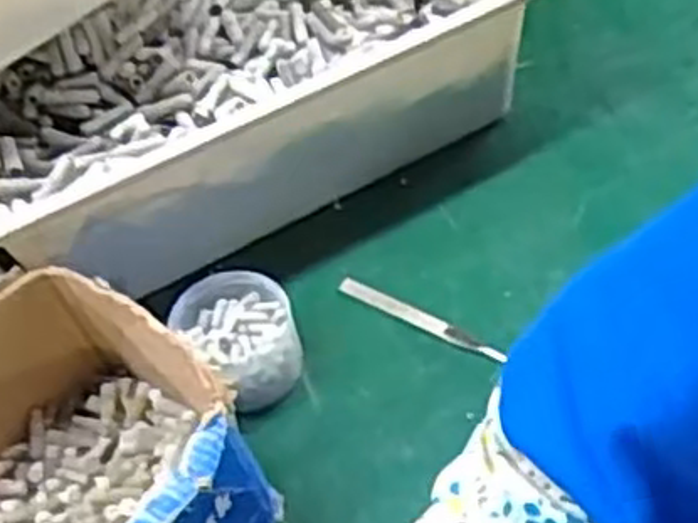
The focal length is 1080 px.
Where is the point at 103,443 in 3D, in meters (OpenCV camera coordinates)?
(-0.126, 0.095, 0.574)

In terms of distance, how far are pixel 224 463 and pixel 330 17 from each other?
333 mm

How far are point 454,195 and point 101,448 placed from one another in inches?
10.30

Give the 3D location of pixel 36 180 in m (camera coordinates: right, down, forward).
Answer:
(-0.176, -0.045, 0.649)

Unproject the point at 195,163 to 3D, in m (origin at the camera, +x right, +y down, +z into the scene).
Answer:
(-0.079, -0.051, 0.593)

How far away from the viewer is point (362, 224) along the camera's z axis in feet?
2.280

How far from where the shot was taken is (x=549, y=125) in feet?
2.300

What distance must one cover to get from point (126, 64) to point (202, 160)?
13.7 centimetres

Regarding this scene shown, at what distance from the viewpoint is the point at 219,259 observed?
2.240 ft

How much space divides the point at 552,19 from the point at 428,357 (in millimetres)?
277

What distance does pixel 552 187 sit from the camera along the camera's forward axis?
26.46 inches

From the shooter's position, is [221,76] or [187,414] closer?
[187,414]

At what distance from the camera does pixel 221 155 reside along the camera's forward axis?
1.956 feet

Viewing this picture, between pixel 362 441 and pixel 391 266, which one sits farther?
pixel 391 266

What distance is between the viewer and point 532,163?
2.249ft

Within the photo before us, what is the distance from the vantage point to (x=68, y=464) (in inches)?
22.86

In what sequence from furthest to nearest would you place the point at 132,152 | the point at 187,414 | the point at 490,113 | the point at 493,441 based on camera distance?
1. the point at 490,113
2. the point at 132,152
3. the point at 187,414
4. the point at 493,441

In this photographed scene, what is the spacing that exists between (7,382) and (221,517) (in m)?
0.134

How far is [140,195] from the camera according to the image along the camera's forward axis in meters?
0.593

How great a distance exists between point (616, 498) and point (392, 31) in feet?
1.569

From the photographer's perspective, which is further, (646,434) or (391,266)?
(391,266)

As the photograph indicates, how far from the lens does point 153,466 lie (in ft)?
1.786

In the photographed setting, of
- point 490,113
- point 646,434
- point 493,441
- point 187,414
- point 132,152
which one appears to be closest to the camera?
point 646,434
